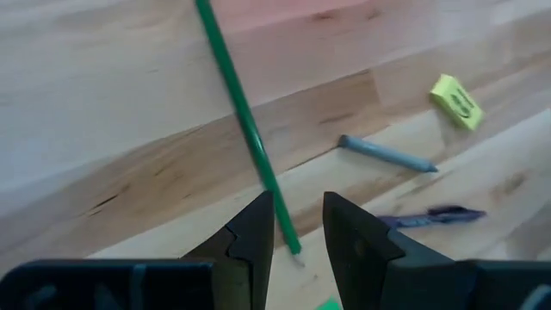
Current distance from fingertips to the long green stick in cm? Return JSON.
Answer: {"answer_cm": 10.5}
